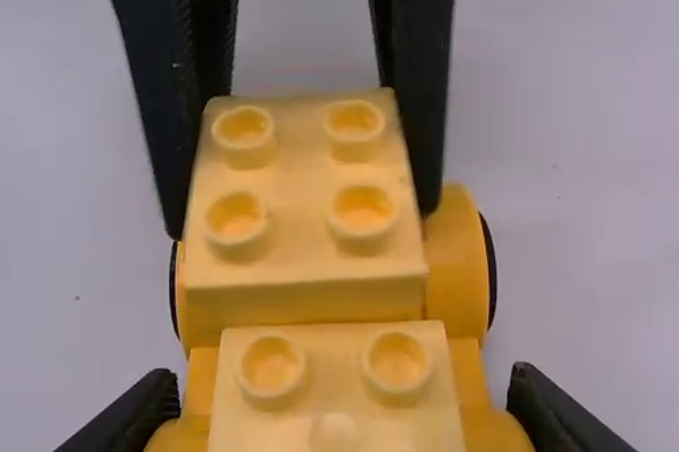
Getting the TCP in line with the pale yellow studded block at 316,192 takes 0.004 m to the left and 0.039 m up.
